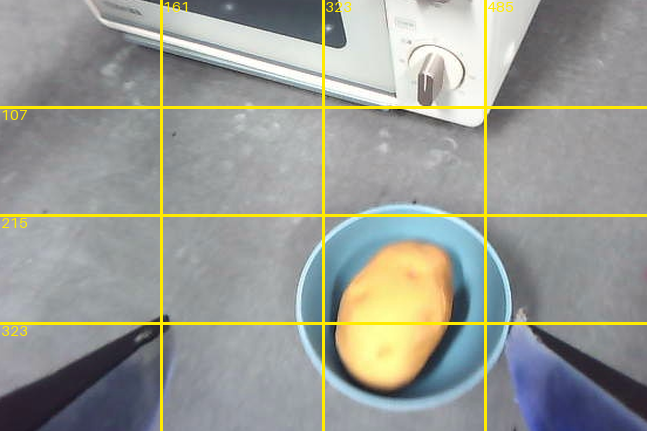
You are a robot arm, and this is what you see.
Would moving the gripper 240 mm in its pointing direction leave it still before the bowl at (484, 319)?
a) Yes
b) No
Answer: b
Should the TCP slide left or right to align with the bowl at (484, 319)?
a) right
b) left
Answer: a
